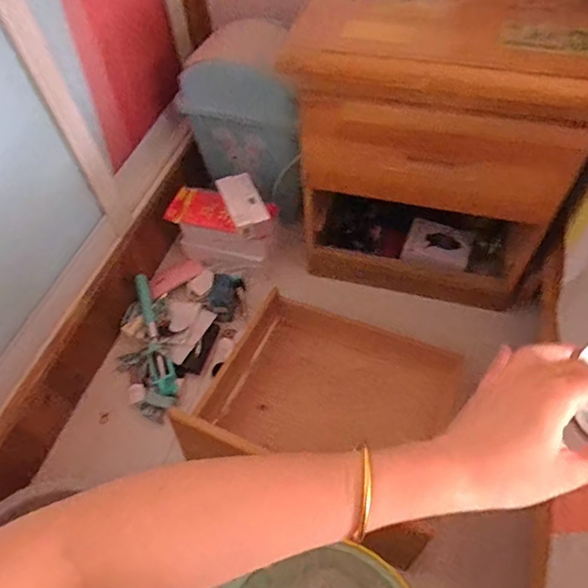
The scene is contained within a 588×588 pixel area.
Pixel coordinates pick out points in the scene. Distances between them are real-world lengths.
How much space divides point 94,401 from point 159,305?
20.8 centimetres

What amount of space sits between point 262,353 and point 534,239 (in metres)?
0.508

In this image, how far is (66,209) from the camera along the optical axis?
740mm

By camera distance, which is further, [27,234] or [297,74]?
[27,234]

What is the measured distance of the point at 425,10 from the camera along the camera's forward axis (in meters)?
0.692

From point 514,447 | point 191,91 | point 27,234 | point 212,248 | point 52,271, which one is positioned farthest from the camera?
point 212,248

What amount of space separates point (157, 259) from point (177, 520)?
826mm

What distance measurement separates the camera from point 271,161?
3.003ft

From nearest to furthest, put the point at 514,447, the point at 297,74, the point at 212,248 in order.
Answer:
1. the point at 514,447
2. the point at 297,74
3. the point at 212,248

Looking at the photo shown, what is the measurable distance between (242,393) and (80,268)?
36.2 centimetres

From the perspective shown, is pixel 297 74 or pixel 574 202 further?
pixel 574 202

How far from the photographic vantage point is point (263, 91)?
82.6 cm

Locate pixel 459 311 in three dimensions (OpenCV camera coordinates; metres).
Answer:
(0.341, 0.036, 0.986)

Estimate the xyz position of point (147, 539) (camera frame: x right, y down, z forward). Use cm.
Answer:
(-8.1, 13.6, 26.4)

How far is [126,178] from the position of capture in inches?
36.02

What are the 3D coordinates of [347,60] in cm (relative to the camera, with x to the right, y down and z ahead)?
(6.6, -29.0, 59.4)

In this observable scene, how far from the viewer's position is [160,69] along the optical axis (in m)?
1.004

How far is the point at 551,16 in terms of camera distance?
0.618 meters

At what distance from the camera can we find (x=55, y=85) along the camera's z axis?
28.90 inches

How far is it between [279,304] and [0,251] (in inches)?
17.57

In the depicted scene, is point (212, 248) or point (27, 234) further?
point (212, 248)

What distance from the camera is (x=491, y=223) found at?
920 mm

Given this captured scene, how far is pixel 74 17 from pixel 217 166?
0.337 metres
